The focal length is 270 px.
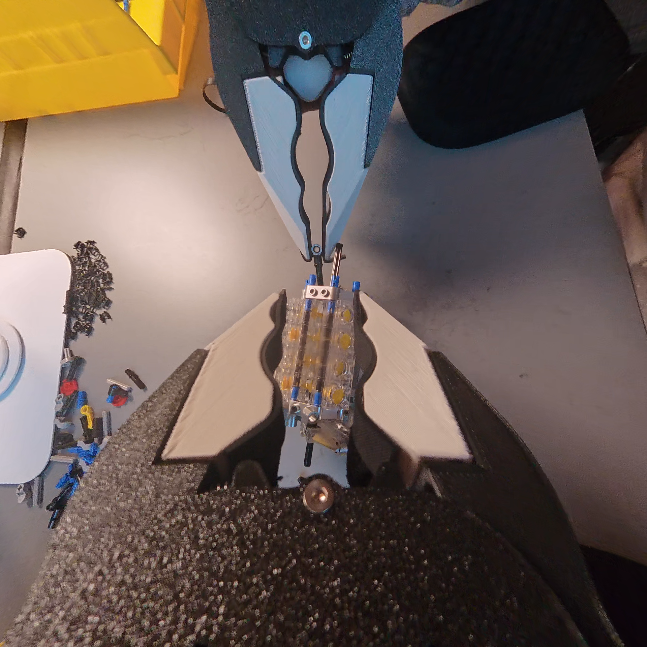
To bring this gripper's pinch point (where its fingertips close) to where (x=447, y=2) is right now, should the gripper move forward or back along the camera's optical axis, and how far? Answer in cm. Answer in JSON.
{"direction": "forward", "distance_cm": 3.6}

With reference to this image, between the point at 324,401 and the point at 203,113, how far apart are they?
330 mm

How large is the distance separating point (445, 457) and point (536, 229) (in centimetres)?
24.9

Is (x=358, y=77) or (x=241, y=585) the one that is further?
(x=358, y=77)

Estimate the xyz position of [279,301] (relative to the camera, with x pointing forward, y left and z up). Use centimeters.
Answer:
(12.3, 2.0, 1.0)

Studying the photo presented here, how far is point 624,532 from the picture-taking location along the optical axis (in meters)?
0.186

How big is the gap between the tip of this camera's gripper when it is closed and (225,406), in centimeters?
9.1

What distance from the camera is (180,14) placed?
0.272m

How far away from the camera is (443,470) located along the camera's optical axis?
2.38 inches

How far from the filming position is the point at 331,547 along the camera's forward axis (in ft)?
0.149

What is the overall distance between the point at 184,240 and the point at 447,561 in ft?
0.995

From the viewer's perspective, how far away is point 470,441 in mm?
66

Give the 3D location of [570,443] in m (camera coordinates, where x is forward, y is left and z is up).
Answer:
(0.199, -0.181, -0.088)

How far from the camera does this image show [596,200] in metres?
0.224

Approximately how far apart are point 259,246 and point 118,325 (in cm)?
15.8

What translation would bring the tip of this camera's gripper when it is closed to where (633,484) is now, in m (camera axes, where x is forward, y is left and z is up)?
(0.037, -0.217, -0.127)

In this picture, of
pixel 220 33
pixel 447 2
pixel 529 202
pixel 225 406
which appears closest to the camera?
pixel 225 406

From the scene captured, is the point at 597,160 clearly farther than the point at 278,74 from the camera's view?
Yes

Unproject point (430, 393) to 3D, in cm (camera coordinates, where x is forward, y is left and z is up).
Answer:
(7.9, -3.1, -2.0)

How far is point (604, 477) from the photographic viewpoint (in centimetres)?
19.3

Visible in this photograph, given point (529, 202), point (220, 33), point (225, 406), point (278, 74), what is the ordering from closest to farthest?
point (225, 406), point (220, 33), point (278, 74), point (529, 202)

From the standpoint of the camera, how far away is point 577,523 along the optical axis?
19.1 cm

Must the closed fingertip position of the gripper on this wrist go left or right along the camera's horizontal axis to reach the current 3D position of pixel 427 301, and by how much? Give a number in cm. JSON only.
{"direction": "right", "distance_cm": 8.8}

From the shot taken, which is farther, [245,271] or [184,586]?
[245,271]

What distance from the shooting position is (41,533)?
0.240 meters

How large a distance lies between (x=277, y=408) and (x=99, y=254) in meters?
0.314

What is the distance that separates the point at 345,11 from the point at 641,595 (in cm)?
36.4
